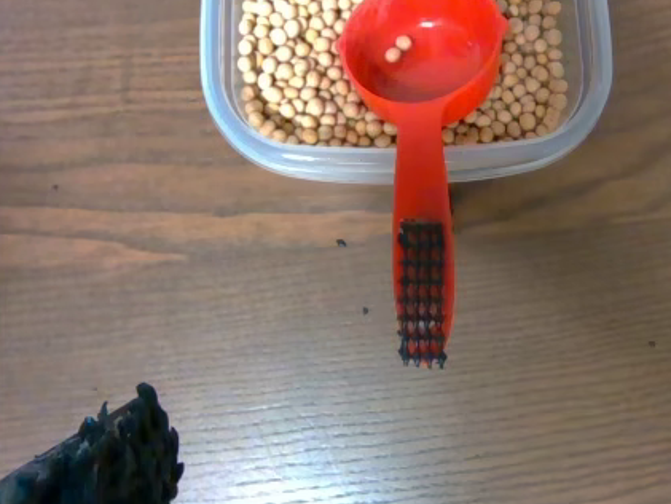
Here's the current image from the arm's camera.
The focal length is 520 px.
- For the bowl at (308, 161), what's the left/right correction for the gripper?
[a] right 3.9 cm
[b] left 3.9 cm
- [b]
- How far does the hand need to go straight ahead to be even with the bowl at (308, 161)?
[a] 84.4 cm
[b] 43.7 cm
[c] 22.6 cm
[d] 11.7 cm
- [d]
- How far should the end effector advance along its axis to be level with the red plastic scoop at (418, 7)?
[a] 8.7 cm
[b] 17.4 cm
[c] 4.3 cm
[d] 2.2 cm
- [b]
